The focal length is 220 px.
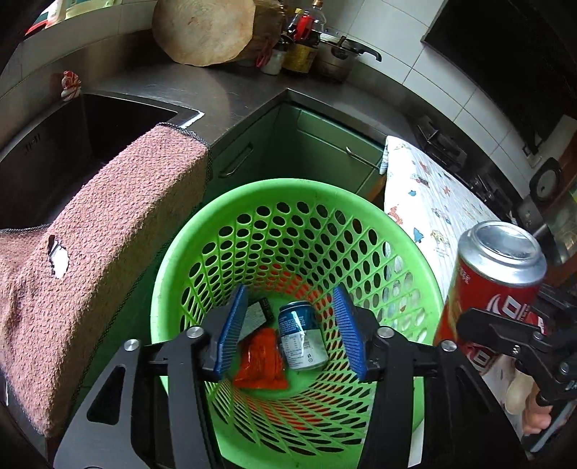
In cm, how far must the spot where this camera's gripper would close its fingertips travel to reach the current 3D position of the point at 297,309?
22.8

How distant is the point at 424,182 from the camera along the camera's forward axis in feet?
1.267

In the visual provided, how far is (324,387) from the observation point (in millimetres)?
275

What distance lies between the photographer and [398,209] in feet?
1.184

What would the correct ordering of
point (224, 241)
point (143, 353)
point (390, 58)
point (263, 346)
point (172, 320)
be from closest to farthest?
point (143, 353), point (172, 320), point (224, 241), point (263, 346), point (390, 58)

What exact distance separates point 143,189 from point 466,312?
28.0 cm

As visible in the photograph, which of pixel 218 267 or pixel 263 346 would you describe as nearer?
pixel 218 267

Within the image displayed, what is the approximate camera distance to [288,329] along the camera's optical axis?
323mm

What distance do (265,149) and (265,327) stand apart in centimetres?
49.5

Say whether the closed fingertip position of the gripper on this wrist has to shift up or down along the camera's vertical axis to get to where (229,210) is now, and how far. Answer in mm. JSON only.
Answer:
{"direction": "up", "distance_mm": 54}

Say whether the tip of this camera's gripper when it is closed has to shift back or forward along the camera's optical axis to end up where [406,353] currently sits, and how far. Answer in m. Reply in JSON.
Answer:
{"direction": "back", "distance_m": 0.069}

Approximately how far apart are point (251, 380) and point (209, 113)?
0.429 m

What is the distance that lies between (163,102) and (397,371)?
1.438 ft

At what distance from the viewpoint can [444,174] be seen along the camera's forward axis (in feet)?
1.599

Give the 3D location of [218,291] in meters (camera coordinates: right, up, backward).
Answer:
(-0.090, -0.074, -0.263)

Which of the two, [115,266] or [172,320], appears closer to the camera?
[172,320]

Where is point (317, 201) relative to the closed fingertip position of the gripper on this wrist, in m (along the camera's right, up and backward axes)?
(0.030, 0.069, -0.111)

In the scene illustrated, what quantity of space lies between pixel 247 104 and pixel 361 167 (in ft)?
1.261

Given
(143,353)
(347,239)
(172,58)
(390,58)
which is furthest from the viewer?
(390,58)

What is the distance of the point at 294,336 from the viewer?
0.314 metres

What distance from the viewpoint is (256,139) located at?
485 millimetres

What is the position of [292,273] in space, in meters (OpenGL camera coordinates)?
(0.003, -0.062, -0.341)

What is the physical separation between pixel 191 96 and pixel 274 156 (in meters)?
0.359

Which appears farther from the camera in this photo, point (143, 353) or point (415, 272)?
point (415, 272)

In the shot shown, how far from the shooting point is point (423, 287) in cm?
21.3

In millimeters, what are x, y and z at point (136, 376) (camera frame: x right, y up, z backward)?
(-51, -48, -49)

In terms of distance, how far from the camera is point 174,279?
0.433 ft
